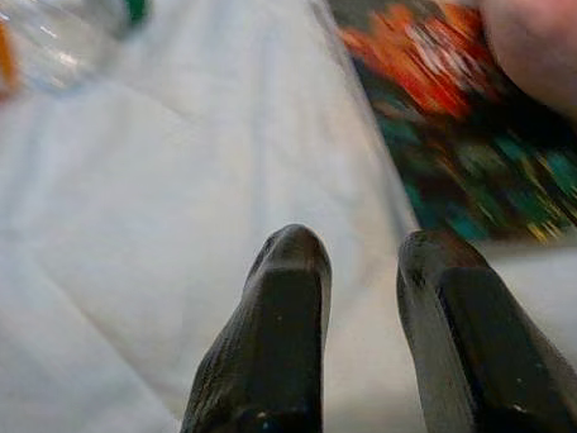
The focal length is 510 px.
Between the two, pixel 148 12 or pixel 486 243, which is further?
pixel 148 12

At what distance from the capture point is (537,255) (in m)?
0.26

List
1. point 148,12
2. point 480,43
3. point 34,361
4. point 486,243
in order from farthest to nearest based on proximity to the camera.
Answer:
point 480,43, point 148,12, point 486,243, point 34,361

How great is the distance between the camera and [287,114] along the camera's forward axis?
269 mm

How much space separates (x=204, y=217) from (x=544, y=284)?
0.18 m

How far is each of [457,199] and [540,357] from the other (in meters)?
0.20

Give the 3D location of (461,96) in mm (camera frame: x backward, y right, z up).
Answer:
(-302, 104, 73)

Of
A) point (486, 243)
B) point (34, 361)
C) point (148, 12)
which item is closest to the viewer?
point (34, 361)

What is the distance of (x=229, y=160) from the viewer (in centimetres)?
24.5

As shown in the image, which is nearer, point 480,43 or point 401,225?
point 401,225

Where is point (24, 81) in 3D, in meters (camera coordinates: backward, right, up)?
(-0.244, -0.123, 0.063)

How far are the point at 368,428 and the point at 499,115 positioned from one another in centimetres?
19.4

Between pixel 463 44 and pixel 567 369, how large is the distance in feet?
1.03

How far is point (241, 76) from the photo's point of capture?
0.28 meters

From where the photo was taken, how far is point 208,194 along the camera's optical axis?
23.3 cm

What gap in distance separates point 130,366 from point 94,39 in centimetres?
16.8

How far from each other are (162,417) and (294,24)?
23.4cm

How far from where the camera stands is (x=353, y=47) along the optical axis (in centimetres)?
30.7

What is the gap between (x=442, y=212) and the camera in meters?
0.25

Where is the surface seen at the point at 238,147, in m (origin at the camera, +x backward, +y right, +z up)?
(-0.250, -0.024, 0.034)

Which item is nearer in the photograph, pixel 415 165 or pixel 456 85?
pixel 415 165

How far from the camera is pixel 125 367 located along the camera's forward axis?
20.3cm

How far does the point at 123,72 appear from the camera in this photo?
10.29 inches
